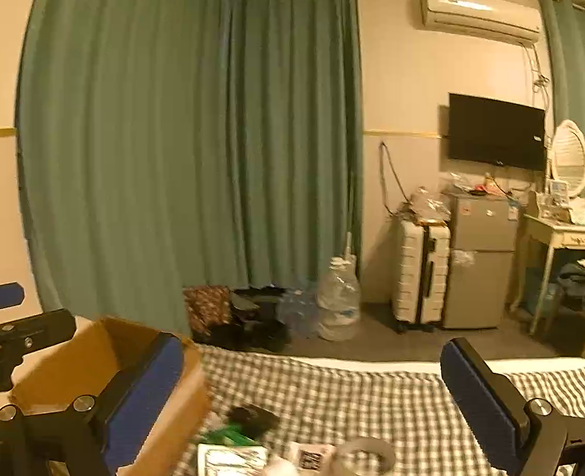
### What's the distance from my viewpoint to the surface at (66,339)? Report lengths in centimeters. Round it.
14 cm

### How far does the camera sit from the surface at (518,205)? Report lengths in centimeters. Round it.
144 cm

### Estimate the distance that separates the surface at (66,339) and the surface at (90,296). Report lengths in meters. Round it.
1.10 m

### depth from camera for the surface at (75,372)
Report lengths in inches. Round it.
17 in

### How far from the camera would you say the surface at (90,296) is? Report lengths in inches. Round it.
40 in

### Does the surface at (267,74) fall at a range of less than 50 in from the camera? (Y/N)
N

